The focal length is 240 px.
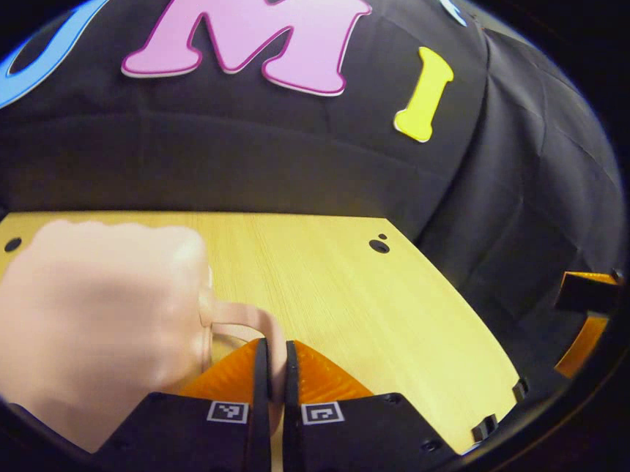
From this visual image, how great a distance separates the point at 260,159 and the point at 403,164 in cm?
38.7

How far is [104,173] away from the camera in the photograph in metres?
0.273

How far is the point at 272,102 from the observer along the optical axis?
333mm

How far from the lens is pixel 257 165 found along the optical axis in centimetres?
41.8

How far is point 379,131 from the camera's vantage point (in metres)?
0.472

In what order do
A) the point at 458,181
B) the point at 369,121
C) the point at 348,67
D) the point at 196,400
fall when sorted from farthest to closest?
the point at 458,181
the point at 369,121
the point at 348,67
the point at 196,400

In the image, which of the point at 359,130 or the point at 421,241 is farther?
the point at 421,241

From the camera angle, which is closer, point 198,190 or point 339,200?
point 198,190

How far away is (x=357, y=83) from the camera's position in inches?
14.25

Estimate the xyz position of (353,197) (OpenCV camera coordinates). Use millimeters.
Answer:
(102, -113, 596)

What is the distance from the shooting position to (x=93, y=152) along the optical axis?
23.5 centimetres

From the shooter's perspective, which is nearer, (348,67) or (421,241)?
(348,67)

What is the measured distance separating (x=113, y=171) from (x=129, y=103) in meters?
0.148

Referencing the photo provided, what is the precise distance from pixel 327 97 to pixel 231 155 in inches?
8.44

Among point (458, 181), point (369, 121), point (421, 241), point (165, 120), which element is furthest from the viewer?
point (421, 241)

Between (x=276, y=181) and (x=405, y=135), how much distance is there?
0.348 meters

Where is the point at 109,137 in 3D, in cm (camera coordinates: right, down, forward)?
(-31.8, -18.5, 23.3)

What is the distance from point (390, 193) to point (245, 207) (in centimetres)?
40.7

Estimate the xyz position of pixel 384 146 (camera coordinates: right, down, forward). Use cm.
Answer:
(17.4, -24.1, 51.3)

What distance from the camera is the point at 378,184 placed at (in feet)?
1.964

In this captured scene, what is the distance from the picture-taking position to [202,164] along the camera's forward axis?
366mm

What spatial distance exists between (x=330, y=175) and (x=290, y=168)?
4.04 inches

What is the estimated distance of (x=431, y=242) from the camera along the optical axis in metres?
0.925
